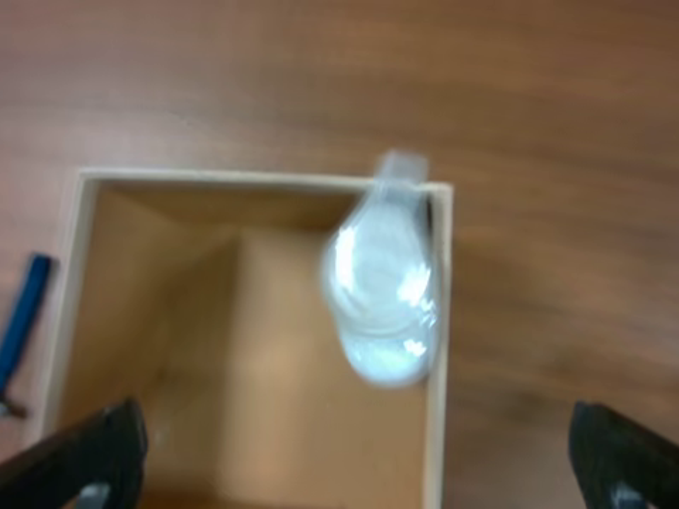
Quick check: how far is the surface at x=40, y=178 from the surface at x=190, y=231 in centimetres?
13.7
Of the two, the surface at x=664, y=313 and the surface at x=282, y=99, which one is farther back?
surface at x=282, y=99
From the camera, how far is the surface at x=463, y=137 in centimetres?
31.8
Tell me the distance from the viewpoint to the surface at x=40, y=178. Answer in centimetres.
36.1
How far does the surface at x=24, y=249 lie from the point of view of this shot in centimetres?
35.3
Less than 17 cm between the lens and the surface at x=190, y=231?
No.
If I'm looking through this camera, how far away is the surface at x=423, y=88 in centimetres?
32.8
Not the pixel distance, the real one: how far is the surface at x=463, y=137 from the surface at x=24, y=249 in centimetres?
33.1
